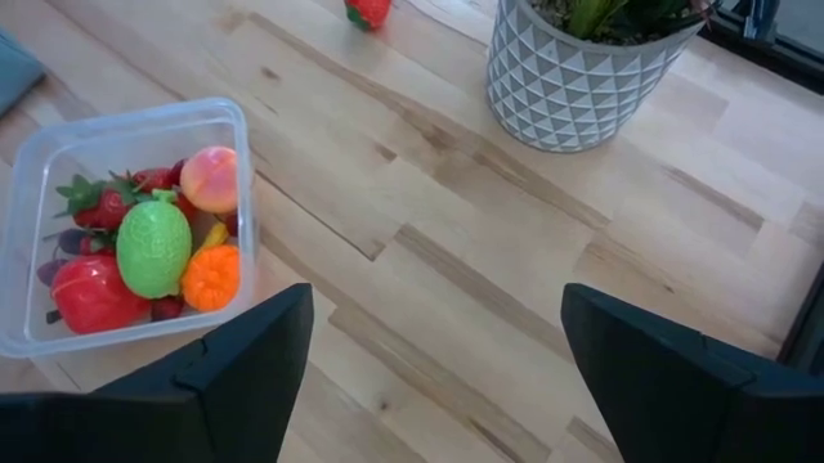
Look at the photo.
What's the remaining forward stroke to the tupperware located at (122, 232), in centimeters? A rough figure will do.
About 17 centimeters along the axis.
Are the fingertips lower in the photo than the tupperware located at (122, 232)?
Yes.
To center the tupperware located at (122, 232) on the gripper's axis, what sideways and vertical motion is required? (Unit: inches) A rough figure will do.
It's 8 inches left and 2 inches down in the gripper's frame.
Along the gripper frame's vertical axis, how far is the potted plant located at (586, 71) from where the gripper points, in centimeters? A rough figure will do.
Shift 6 centimeters up.
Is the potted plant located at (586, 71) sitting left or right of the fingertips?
Going by the photo, right.
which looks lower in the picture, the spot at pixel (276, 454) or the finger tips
In the picture, the spot at pixel (276, 454) appears lower than the finger tips.
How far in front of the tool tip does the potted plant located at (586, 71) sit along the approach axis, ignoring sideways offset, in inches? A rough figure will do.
It's 8 inches.
